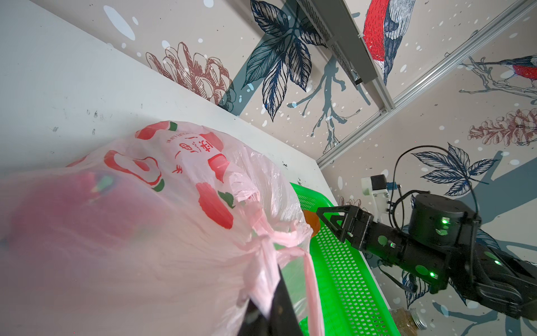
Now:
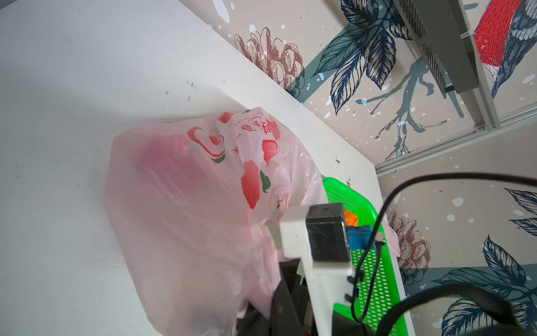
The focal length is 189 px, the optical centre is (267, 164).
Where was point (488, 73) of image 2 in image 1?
[378, 67]
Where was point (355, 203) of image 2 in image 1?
[312, 200]
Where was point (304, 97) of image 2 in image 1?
[239, 110]
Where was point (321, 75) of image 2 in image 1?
[250, 85]
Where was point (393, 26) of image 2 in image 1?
[303, 34]
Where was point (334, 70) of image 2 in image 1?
[261, 79]
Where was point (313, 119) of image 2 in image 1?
[252, 130]
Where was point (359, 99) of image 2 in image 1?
[290, 103]
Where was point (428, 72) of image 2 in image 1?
[338, 71]
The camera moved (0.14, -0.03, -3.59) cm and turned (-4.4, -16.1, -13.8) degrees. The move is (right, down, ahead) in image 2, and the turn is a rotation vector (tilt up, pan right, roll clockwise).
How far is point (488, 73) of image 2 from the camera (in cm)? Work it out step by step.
Same point in image 1: (378, 67)
Lens distortion: small, but non-square pixels can throw off triangulation
Depth by eye ≈ 57.1 cm
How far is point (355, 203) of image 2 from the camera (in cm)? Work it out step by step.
Same point in image 1: (312, 200)
Lens distortion: small
Without the rotation = (312, 200) rotated by (4.4, 16.1, 13.8) degrees = (363, 206)
Parallax in x = 363 - 355 = 8 px, too small to triangulate
Depth by eye ≈ 50.9 cm
